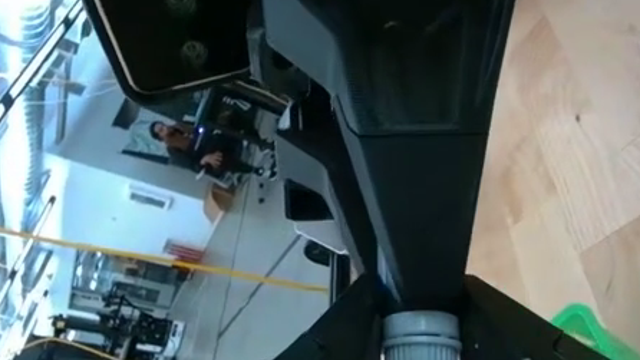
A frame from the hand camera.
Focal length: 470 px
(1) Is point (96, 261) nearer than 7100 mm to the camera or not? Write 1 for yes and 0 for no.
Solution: 1
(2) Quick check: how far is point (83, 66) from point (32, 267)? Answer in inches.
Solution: 75.7 in
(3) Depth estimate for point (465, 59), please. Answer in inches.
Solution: 3.8 in
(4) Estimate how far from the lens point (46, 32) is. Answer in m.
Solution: 4.514 m
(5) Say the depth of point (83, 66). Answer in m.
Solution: 4.763 m
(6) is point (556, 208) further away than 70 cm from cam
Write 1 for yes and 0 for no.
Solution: 0
